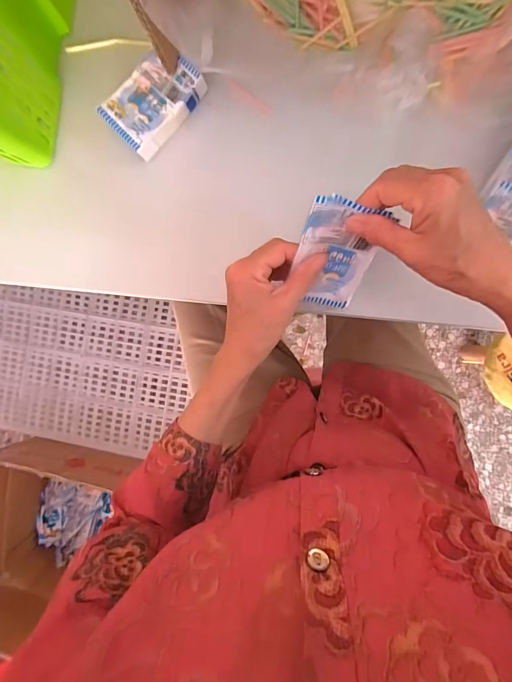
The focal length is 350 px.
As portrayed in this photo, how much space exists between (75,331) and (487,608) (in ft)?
2.707

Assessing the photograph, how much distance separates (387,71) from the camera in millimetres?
342

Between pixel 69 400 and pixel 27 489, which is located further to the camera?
pixel 27 489

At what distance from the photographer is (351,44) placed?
0.366 metres

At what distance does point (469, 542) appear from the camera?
21.9 cm

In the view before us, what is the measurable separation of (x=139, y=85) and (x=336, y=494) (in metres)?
0.454

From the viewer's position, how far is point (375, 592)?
20.9 cm

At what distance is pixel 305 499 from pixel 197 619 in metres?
0.104

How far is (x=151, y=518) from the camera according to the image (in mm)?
318

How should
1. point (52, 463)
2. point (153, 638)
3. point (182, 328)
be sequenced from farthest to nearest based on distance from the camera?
point (52, 463)
point (182, 328)
point (153, 638)

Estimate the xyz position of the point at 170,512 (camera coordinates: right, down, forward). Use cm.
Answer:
(-7.9, 15.8, 32.2)

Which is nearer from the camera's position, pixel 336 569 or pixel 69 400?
pixel 336 569

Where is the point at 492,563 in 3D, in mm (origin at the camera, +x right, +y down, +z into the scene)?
(142, 134, 210)

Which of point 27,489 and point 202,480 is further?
point 27,489

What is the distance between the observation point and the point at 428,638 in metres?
0.183

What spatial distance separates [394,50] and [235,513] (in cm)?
44.1

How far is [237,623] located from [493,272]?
0.276 m

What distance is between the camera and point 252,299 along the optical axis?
0.971 ft

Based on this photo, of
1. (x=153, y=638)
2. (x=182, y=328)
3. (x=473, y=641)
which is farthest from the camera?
(x=182, y=328)

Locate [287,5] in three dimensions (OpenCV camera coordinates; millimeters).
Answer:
(33, -352, 365)

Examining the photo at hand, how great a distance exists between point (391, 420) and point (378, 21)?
41.8 centimetres

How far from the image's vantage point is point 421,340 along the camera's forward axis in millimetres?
496

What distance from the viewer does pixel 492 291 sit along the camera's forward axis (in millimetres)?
240
